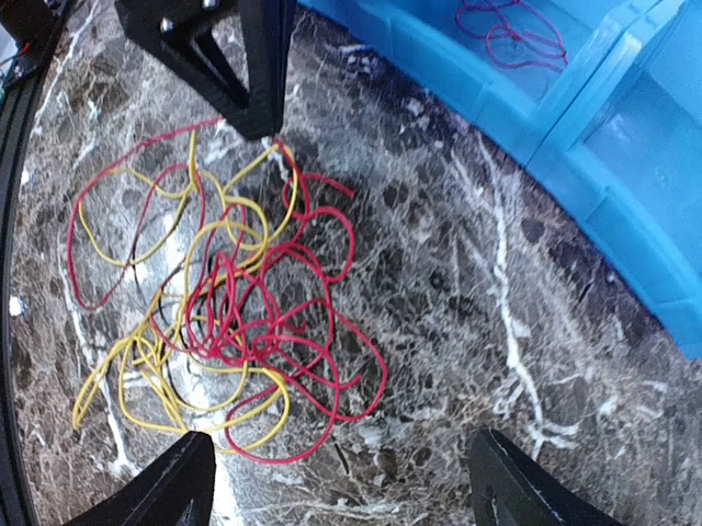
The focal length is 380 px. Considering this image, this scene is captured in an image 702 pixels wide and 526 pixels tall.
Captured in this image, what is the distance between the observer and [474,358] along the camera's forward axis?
0.597 ft

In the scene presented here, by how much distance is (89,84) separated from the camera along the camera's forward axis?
10.69 inches

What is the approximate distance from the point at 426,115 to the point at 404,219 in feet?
0.257

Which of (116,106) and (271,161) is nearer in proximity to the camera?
(271,161)

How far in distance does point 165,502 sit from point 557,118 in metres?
0.205

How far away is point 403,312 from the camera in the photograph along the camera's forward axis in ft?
0.630

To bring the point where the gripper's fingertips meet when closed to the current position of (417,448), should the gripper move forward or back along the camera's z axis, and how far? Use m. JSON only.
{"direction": "forward", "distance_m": 0.077}

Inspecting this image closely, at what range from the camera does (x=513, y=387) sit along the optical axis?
0.176 m

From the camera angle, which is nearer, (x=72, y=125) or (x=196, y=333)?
(x=196, y=333)

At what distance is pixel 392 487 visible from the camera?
165 millimetres

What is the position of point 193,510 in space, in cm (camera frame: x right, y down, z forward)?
(-3.9, 6.5, 7.9)

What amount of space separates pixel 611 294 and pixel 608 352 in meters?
0.035

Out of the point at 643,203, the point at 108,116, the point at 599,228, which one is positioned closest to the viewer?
the point at 599,228

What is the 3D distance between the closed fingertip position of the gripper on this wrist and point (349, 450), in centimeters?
8.9

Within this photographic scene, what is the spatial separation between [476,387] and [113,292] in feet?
0.718

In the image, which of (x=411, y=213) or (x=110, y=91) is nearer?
(x=411, y=213)

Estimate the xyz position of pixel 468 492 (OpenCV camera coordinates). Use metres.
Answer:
(0.066, 0.117, 0.161)

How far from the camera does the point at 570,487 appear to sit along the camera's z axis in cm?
15.5

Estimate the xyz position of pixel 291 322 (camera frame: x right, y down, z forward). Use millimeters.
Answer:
(-26, 31, 194)

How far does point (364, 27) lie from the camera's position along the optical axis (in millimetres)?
211

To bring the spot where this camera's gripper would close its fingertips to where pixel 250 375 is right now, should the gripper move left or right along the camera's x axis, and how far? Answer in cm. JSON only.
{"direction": "left", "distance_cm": 4.7}

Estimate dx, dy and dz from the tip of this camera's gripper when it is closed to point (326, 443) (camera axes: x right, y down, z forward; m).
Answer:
(-0.008, 0.038, 0.081)

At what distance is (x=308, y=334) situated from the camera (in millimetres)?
192

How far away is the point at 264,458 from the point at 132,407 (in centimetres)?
8.4

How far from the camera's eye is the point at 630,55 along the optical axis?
0.111 metres

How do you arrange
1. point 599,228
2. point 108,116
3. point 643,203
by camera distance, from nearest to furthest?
point 599,228, point 643,203, point 108,116

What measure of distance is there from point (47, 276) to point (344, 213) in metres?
0.216
